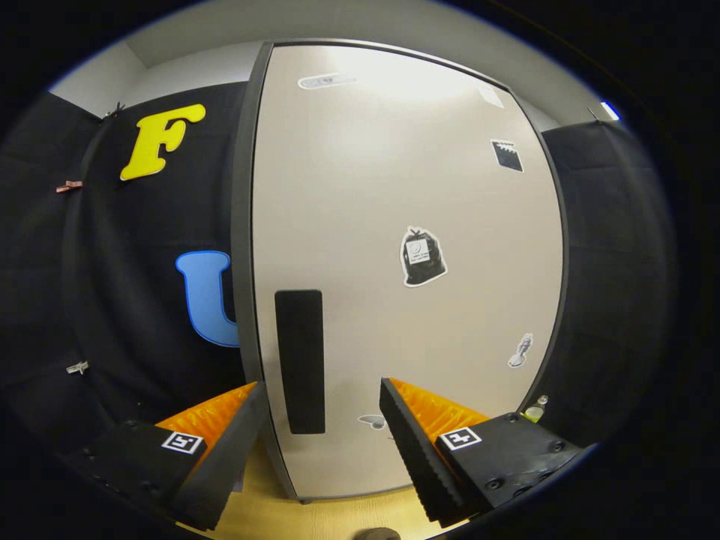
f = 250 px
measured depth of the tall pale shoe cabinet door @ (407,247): 0.20 m
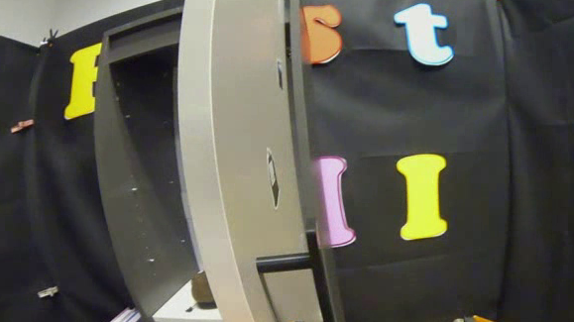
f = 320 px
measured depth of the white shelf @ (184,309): 0.57 m
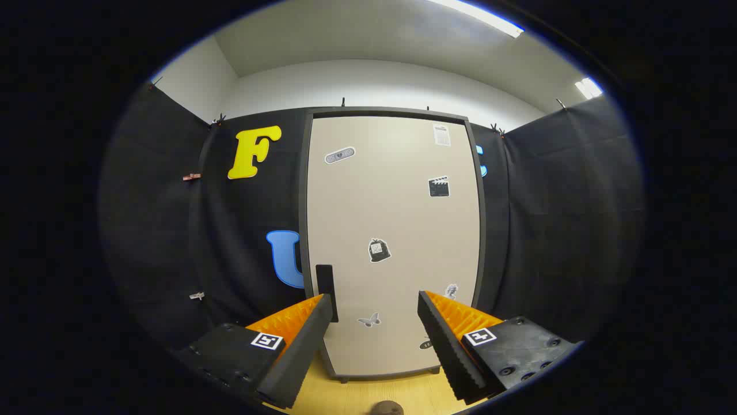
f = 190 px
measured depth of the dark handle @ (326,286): 0.34 m
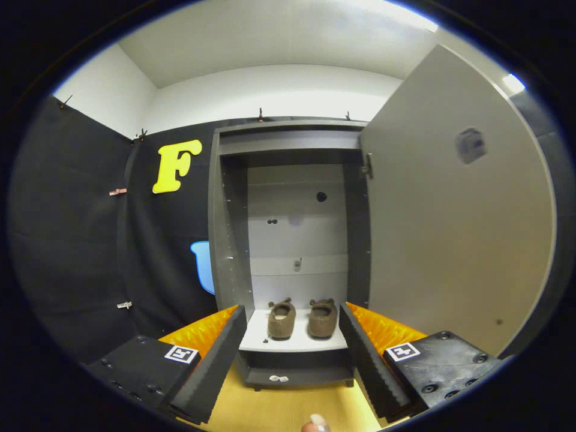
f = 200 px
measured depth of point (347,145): 0.44 m
